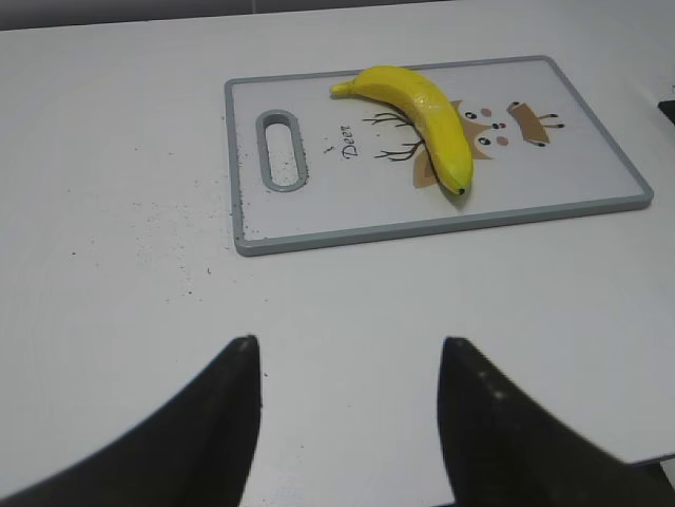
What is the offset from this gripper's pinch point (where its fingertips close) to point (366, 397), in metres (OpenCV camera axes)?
(0.015, 0.072, 0.222)

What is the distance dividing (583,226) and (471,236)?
9.4cm

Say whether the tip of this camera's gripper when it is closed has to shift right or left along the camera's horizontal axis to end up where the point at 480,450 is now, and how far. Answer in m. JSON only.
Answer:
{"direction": "right", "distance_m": 0.022}

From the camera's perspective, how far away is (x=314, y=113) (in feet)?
1.694

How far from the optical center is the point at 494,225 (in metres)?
0.433

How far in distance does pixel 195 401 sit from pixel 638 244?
0.424 meters

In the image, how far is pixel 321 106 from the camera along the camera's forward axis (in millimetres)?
523

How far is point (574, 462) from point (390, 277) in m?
0.330

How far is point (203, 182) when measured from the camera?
0.464 meters

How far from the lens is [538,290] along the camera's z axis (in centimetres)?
39.2

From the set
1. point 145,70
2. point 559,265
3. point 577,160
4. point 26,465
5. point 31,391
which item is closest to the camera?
point 26,465

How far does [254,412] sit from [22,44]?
2.150ft

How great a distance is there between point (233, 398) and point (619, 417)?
12.66 inches

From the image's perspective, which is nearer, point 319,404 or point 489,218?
point 319,404

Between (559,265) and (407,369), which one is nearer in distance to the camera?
(407,369)

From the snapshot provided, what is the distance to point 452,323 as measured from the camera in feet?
1.232

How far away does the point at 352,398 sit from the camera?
0.342 meters

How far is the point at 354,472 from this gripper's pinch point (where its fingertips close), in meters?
0.222

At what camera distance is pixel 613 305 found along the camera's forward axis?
15.14 inches

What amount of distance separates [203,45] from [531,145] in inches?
14.87

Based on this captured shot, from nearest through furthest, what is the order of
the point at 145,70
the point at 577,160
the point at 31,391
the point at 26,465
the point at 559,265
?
the point at 26,465
the point at 31,391
the point at 559,265
the point at 577,160
the point at 145,70

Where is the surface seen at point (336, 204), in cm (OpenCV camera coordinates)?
(-0.2, -3.0, 44.3)

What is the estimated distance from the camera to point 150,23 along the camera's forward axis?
2.061ft

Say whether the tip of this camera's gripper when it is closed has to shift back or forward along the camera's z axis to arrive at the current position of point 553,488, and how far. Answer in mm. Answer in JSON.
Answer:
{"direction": "back", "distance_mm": 56}

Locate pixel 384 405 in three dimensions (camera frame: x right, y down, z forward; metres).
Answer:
(0.029, 0.108, 0.339)

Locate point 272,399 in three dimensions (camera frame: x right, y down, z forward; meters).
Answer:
(-0.044, 0.106, 0.342)

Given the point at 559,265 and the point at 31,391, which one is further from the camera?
the point at 559,265
